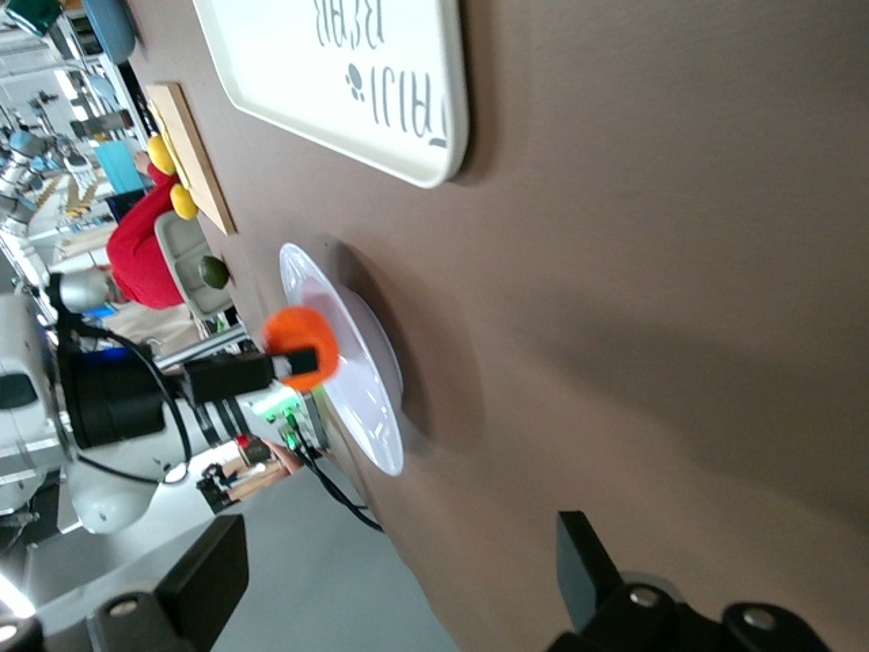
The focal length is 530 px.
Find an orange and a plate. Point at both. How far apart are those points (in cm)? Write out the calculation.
Orange: pixel (300, 345), depth: about 45.1 cm
Plate: pixel (364, 395), depth: about 50.8 cm
Gap in the image plane: about 6.9 cm
Depth gap = 50.8 - 45.1 = 5.7 cm
Total distance = sqrt(gap in the image plane^2 + depth gap^2) = sqrt(6.9^2 + 5.7^2) = 8.9 cm
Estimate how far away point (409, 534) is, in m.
0.696
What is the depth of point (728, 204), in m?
0.138
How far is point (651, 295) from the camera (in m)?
0.173
